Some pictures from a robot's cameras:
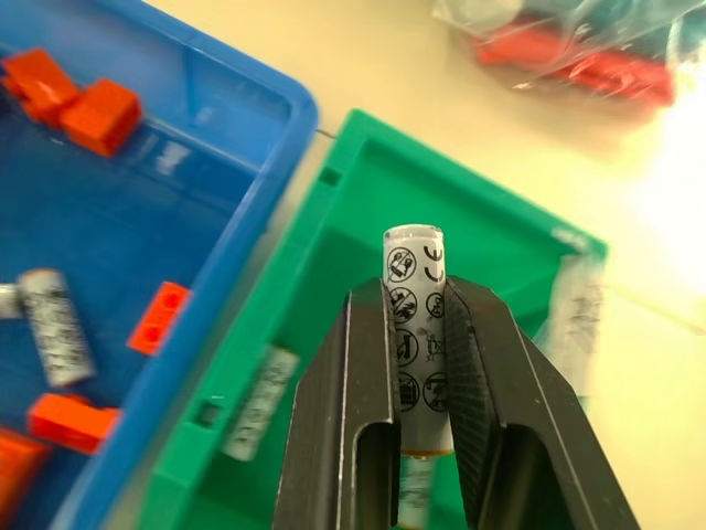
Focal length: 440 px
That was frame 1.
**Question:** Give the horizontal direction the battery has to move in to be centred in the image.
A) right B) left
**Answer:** A

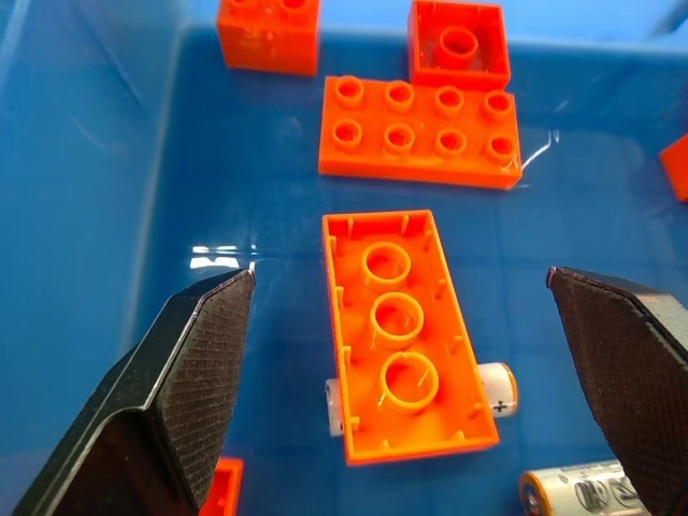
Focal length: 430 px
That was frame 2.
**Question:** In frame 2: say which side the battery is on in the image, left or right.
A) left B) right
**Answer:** B

